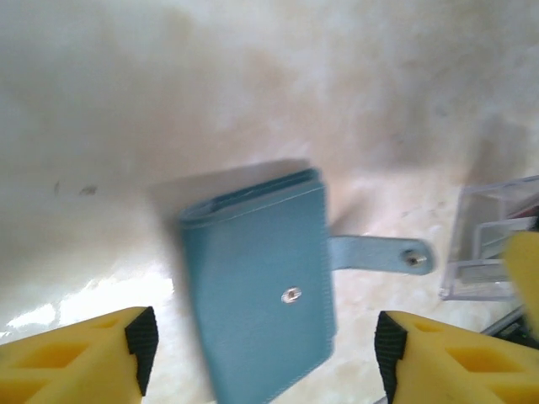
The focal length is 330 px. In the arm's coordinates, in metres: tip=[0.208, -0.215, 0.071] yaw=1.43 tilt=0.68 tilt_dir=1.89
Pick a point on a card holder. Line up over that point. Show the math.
Card holder: at (258, 244)
Where the gripper would land: (199, 275)
Gap right in the image ≈ 0.026 m
Gap up in the image ≈ 0.009 m
Image right, in the arm's axes = (cos(yaw), sin(yaw)) = (cos(1.43), sin(1.43)) = (0.140, 0.990)
Image up, in the arm's axes = (-sin(yaw), cos(yaw)) = (-0.990, 0.140)
Move = gap right × image right + gap up × image up = 0.026 × (0.140, 0.990) + 0.009 × (-0.990, 0.140) = (-0.005, 0.027) m
New position = tip + move = (0.208, -0.215) + (-0.005, 0.027) = (0.203, -0.188) m
Length of the move = √((-0.005)² + 0.027²) = 0.027 m
Lined up to begin with (within 0.02 m)? 0.027 ≥ 0.02, so no
